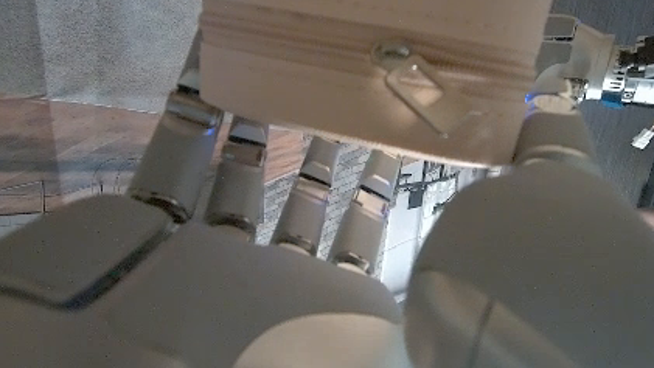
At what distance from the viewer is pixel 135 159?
0.553m

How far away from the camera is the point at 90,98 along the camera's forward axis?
0.499 m

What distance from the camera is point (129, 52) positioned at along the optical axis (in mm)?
506

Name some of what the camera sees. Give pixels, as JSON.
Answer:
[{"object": "jewelry box", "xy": [376, 30]}]

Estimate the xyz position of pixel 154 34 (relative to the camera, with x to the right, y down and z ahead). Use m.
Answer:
(-0.251, -0.204, 0.515)

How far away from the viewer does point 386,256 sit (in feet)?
3.197

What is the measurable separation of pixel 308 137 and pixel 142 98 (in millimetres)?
302

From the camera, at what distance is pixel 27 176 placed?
0.488m

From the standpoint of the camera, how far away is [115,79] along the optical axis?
1.665ft

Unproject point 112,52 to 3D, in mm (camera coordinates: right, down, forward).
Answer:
(-297, -172, 496)

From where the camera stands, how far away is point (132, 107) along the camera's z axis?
0.529 meters

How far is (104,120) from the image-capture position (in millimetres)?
516
